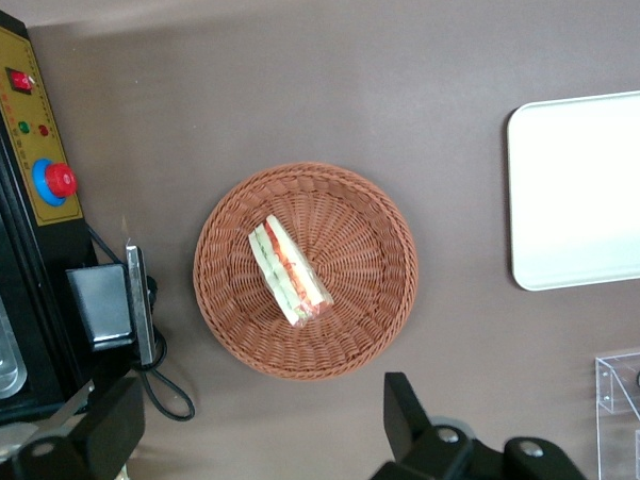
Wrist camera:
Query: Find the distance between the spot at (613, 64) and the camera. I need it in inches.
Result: approximately 22.0in
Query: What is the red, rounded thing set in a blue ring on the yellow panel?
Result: It is a red push button that looks like an emergency stop.
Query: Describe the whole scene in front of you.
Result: A round reddish-brown wicker basket holding a wrapped sandwich sits in the middle of a grey surface. A white tray with rounded corners is on the right, above a clear plastic item, and a black machine with a yellow control panel and a cable is on the left. Dark gripper parts show along the bottom edge.
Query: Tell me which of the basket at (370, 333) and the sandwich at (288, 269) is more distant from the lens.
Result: the basket
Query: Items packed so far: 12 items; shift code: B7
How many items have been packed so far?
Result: 12 items
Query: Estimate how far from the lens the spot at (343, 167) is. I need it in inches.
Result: approximately 22.5in
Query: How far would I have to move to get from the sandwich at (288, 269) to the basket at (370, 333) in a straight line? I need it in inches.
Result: approximately 6.4in
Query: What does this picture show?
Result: It shows a wrapped sandwich in a round woven basket on a grey surface, with a white tray to the right and a black machine with a yellow panel to the left.
